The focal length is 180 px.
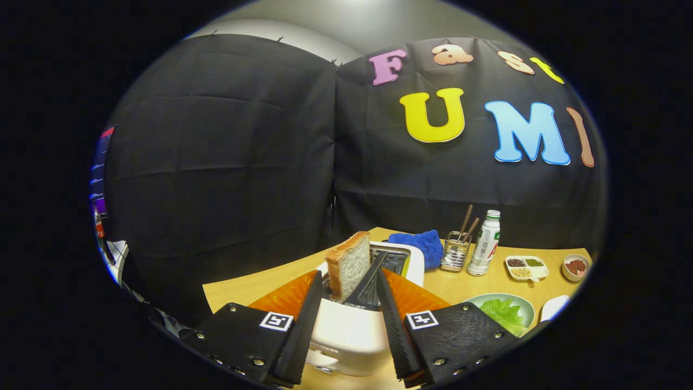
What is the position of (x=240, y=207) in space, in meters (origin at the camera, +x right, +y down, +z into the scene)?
(-0.459, 0.024, 0.629)

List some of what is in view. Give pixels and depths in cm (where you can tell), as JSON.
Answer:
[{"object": "white toaster", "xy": [346, 336]}, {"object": "pale green plate", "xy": [528, 304]}, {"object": "small bowl", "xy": [575, 266]}, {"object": "blue cloth", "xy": [421, 242], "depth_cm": 46.2}, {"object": "white bottle", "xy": [485, 245], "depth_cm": 33.7}]

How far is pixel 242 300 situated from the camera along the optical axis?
0.884 ft

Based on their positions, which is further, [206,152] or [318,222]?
[318,222]

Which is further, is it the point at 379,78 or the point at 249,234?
the point at 379,78

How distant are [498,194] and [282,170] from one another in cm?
91.4

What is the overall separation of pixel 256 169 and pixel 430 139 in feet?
2.459

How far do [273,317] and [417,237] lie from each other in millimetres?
493

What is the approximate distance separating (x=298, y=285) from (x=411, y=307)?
7.9 centimetres

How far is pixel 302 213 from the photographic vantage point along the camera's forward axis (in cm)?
88.0

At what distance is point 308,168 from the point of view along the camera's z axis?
0.875 m

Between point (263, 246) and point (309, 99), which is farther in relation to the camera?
point (309, 99)

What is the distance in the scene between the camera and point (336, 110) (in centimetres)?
94.5

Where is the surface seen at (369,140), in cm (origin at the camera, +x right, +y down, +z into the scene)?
(8.8, -36.0, 84.6)

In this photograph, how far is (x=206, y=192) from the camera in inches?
19.85

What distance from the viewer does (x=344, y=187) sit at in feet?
3.207

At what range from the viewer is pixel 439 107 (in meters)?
0.597

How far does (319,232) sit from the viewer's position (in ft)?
3.212
